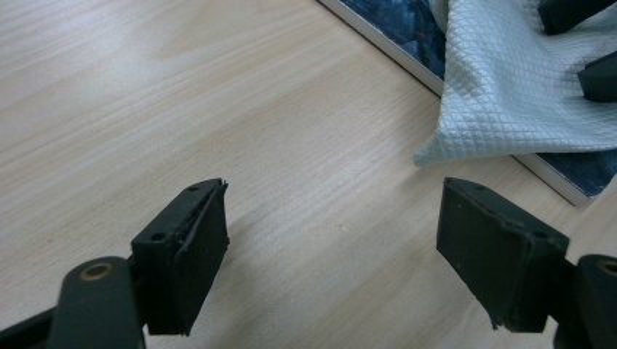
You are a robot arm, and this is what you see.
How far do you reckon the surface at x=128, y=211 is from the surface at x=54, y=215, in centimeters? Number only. 2.6
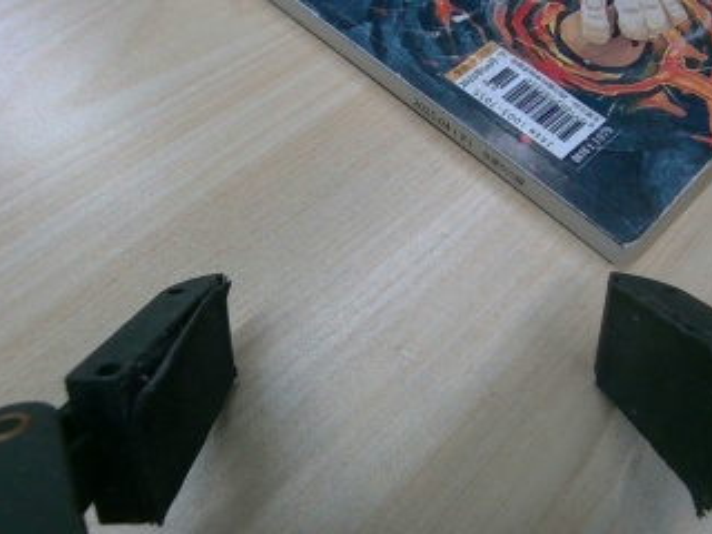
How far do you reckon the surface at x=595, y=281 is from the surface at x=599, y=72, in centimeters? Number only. 6.0
